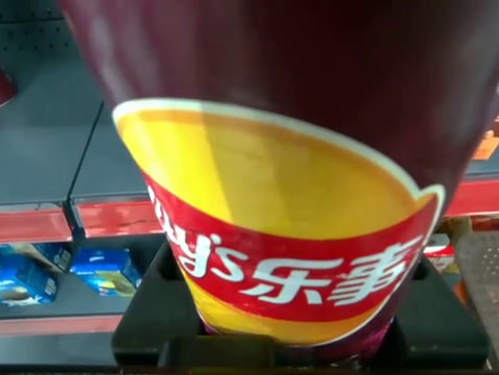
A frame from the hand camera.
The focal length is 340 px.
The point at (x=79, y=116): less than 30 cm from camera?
no

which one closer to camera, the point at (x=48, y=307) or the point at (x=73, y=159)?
the point at (x=73, y=159)

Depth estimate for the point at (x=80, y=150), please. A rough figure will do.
43 cm

